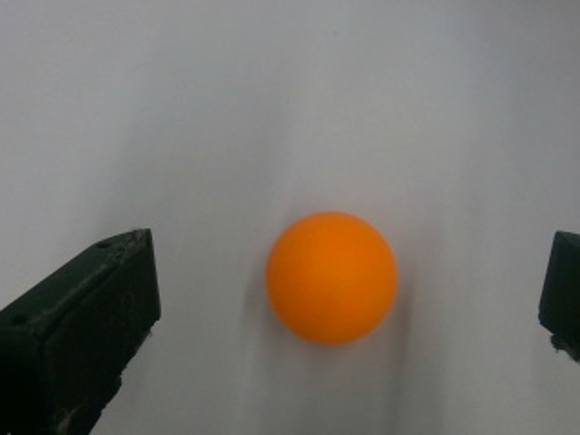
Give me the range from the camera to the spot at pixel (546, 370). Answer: Maybe 12.5 centimetres.
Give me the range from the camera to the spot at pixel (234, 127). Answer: Maybe 16.4 centimetres.
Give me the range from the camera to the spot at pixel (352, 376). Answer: Maybe 13.5 centimetres.
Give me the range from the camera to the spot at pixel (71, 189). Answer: Maybe 17.0 centimetres.
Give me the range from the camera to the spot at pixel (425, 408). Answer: Maybe 12.9 centimetres.
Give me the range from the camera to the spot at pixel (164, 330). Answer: Maybe 14.9 centimetres.
